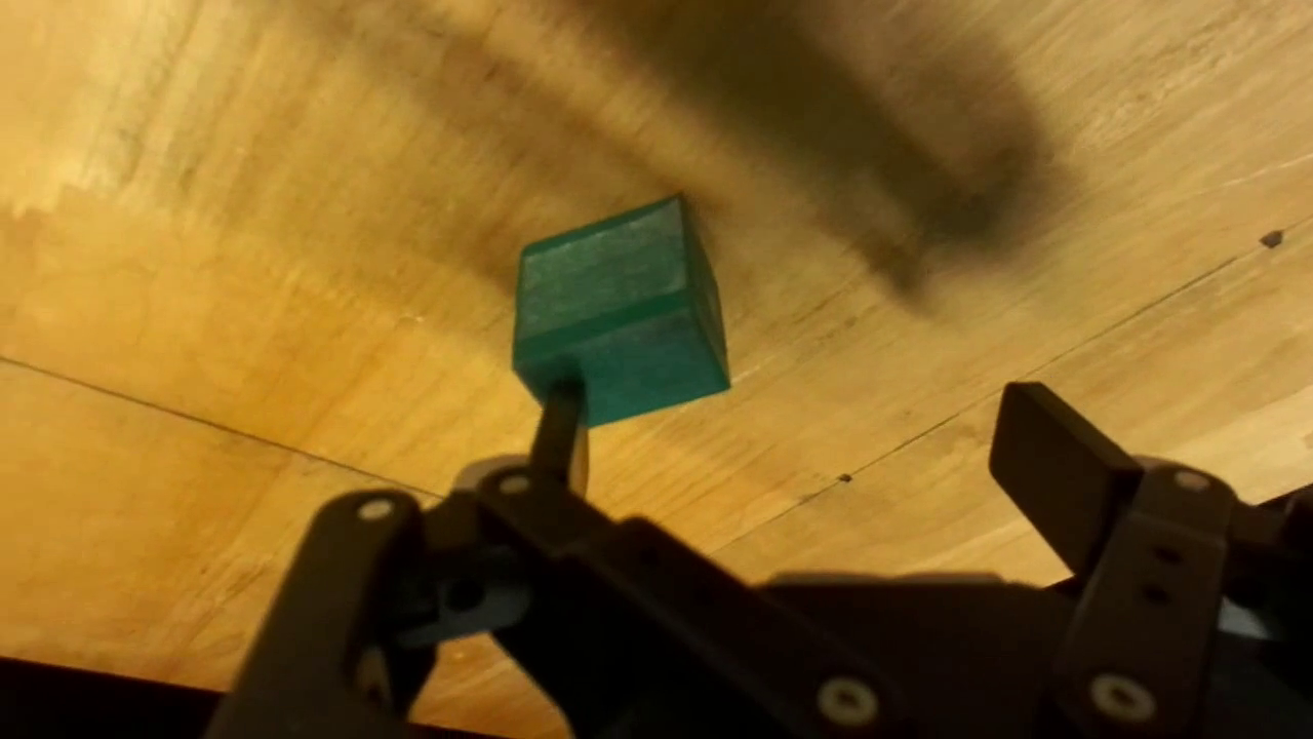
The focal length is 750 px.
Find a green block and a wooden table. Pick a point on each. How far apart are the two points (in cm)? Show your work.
Green block: at (617, 308), depth ~ 14.5 cm
Wooden table: at (204, 318), depth ~ 18.2 cm
Gap across the image ~ 10.2 cm
Depth gap = 18.2 - 14.5 = 3.7 cm
Distance = sqrt(gap across the image**2 + depth gap**2) = sqrt(10.2**2 + 3.7**2) = 10.9 cm
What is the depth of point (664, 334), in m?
0.14
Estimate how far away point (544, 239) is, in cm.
16.9
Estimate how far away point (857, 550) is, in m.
0.28
